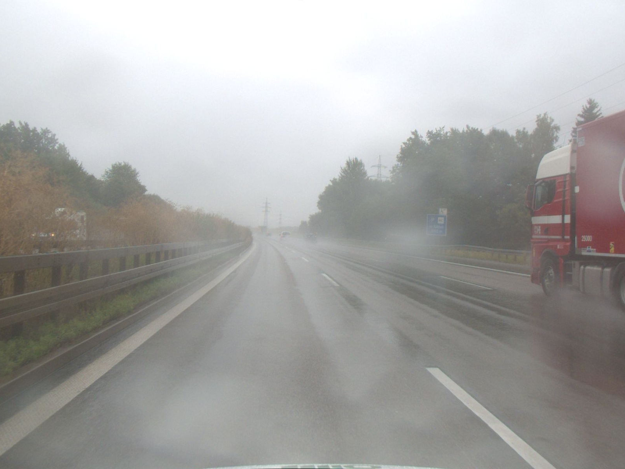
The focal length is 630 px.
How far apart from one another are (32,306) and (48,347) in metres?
0.77

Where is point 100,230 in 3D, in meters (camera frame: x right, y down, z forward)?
(-5.12, -0.08, 15.16)

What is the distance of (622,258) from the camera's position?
13254 millimetres

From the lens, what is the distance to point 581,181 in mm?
15210

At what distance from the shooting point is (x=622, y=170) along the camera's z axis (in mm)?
13301

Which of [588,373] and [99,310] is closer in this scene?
[99,310]

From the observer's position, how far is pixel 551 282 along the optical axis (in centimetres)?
1671

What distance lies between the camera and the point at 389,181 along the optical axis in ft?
210

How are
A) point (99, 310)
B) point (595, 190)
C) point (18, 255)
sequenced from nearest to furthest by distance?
1. point (18, 255)
2. point (99, 310)
3. point (595, 190)

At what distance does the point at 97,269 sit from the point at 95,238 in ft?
5.95

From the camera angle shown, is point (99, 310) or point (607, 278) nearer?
point (99, 310)

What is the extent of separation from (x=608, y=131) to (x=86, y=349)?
457 inches

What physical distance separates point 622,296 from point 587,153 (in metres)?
3.71

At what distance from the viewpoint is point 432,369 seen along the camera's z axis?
7.16m

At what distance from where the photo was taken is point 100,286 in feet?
33.4

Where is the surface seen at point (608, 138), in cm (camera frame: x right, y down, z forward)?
(645, -199, 1390)

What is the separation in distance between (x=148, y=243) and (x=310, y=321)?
9.84 m

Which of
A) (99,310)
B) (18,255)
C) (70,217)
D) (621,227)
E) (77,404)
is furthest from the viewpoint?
(621,227)

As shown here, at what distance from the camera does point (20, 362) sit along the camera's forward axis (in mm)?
6274

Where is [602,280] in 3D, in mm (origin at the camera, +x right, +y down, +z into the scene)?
(6357, 971, 13987)

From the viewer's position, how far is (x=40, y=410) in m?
5.38

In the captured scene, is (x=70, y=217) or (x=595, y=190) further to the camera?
(x=595, y=190)

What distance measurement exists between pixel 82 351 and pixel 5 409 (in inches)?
88.7
